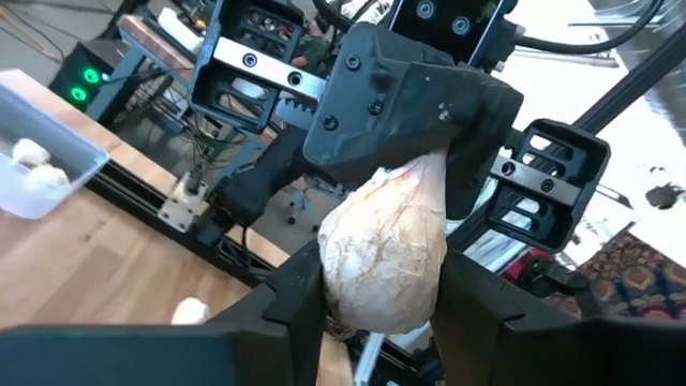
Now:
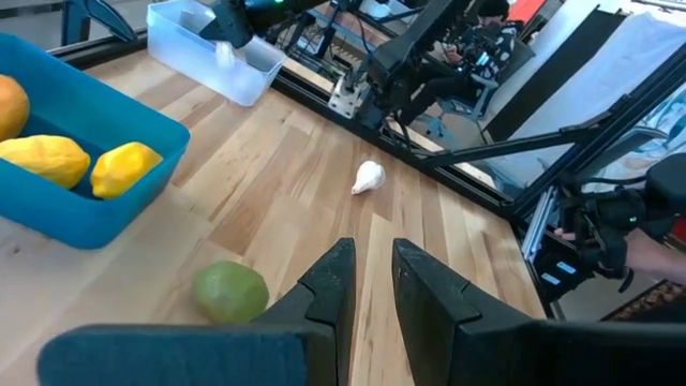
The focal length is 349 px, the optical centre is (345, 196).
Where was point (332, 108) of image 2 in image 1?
[163, 219]
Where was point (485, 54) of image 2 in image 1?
hidden
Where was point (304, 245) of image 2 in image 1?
out of view
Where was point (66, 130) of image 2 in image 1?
out of view
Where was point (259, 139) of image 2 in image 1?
[36, 273]
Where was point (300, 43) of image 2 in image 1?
[168, 96]
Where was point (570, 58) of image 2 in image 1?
hidden
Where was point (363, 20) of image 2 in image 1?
[234, 98]
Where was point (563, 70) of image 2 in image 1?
hidden
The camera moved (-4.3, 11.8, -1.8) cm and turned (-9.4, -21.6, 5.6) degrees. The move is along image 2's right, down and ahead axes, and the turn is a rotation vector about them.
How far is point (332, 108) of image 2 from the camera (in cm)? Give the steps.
In image 1: (163, 219)
Lens distortion: small
Without the rotation = (163, 219) rotated by (9.4, 21.6, -5.6) degrees = (309, 171)
Parallax in y = 171 - 108 = 63 px
Pixels from centre = 171 - 196 = -25 px
Depth = (focal length * move down - pixels from centre * move ahead) / parallax = (349 * 11.8 - (-25) * (-1.8)) / 63 = (4118.2 - 45) / 63 = 4073.2 / 63 = 64.7 cm
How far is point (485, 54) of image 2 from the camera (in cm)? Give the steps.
In image 1: hidden, so can't triangulate
Depth: about 143.8 cm
